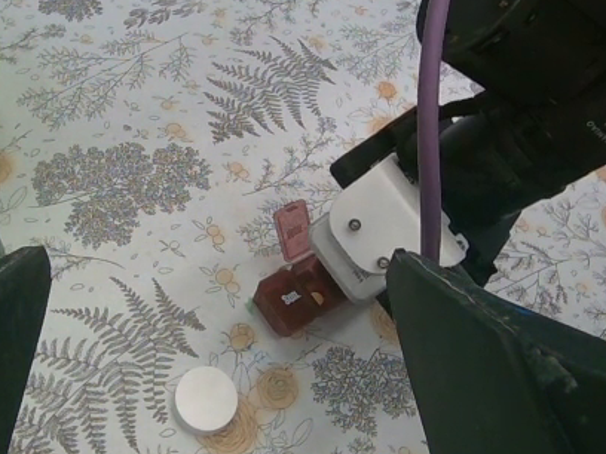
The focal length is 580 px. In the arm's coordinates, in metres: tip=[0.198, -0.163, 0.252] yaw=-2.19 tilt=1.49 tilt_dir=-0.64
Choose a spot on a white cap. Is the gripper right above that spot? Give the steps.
White cap: at (204, 396)
Spot straight below the gripper: (130, 449)
Gap right in the image ≈ 0.041 m
Gap up in the image ≈ 0.030 m
Image right, in the arm's axes = (cos(yaw), sin(yaw)) = (cos(-2.19), sin(-2.19)) = (-0.580, -0.814)
Image up, in the arm's axes = (-sin(yaw), cos(yaw)) = (0.814, -0.580)
Move = gap right * image right + gap up * image up = 0.041 * (-0.580, -0.814) + 0.030 * (0.814, -0.580) = (0.001, -0.051) m
Goal = tip + move = (0.198, -0.163) + (0.001, -0.051) = (0.199, -0.214) m
Length of the move = sqrt(0.001^2 + (-0.051)^2) = 0.051 m
Lined up (within 0.02 m)? 0.051 >= 0.02, so no
